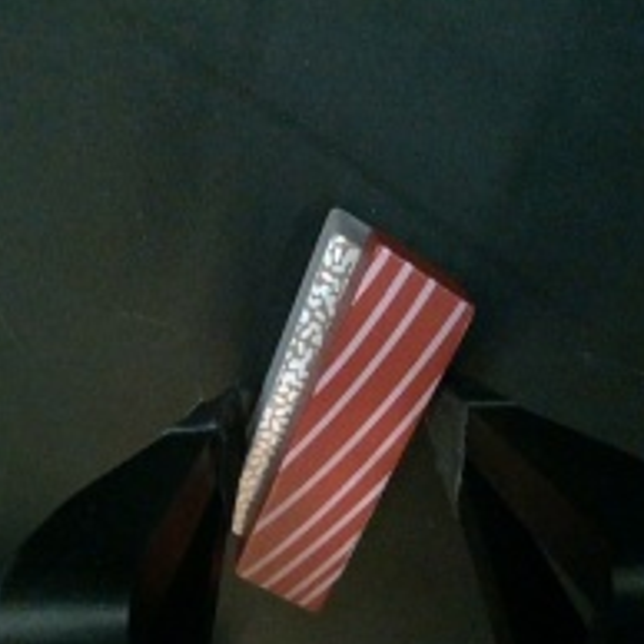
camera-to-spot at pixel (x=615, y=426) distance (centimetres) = 14.0
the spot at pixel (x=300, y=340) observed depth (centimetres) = 11.5
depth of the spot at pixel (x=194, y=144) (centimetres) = 12.0
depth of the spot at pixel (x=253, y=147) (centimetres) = 12.1
